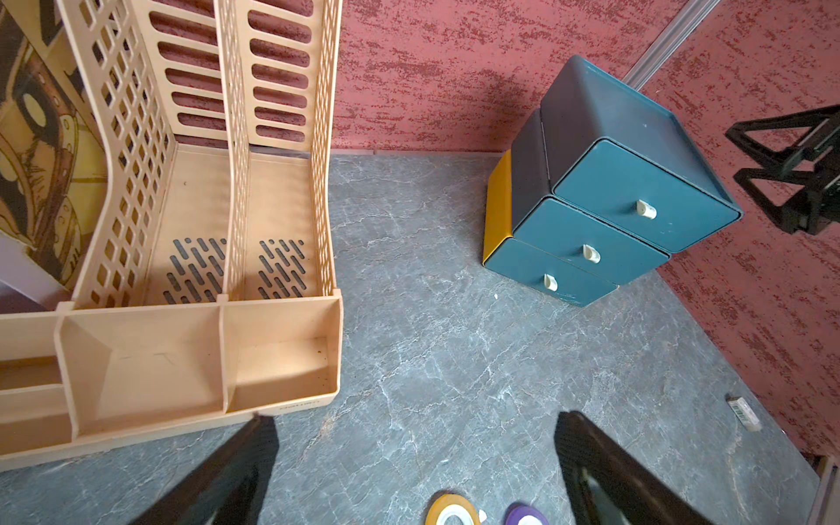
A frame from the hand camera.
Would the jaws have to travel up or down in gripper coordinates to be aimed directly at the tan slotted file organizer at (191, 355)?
down
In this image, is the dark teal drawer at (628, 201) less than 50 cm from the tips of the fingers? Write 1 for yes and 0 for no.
1
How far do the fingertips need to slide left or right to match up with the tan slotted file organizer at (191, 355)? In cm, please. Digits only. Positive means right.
-18.1
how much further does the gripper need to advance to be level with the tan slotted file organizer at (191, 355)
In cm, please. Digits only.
11.7
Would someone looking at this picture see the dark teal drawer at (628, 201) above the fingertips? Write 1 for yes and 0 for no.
1
